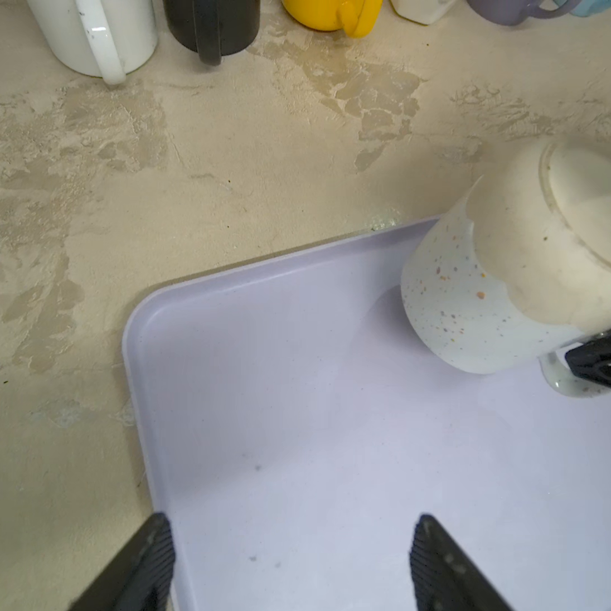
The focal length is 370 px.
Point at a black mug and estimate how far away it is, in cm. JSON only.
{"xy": [214, 26], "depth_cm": 25.5}
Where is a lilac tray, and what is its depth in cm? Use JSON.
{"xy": [315, 433], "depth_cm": 23.8}
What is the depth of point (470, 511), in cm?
23.7
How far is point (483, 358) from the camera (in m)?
0.20
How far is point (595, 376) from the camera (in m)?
0.19
